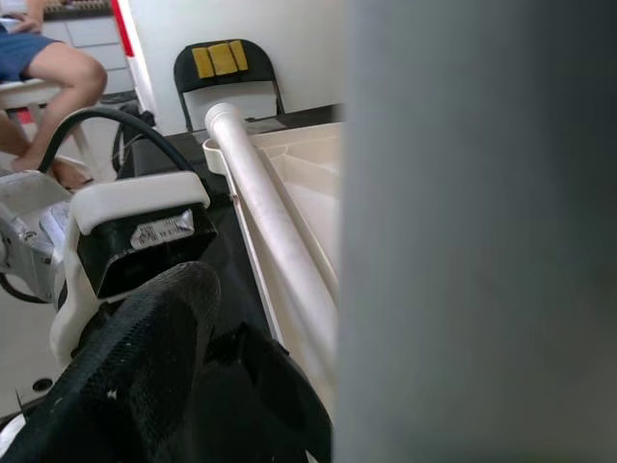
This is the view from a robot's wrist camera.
At what distance from the camera does the spot at x=478, y=355 appear in millimetres? Return JSON. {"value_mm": 82}
At what distance from the camera does the spot at x=439, y=266 appear in millimetres? Return JSON. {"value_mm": 84}
At what distance from the camera does the spot at x=585, y=93 appear in millimetres? Return JSON. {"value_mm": 67}
At what distance from the camera does the spot at x=579, y=202 appear in millimetres? Return JSON. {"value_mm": 67}
At what distance from the camera does the spot at x=371, y=138 appear in millimetres? Return JSON. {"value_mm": 81}
At what distance from the camera does the spot at x=179, y=321 appear in millimetres? Return JSON. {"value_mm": 73}
